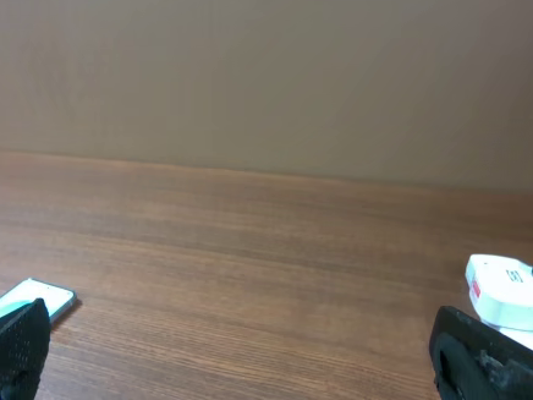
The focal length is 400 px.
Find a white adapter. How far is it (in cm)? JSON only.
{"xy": [526, 302], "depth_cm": 29.0}
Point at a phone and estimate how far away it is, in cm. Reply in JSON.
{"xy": [31, 289], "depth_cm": 38.3}
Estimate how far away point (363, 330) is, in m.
0.34
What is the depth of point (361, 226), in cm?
48.9
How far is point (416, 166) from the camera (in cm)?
58.5
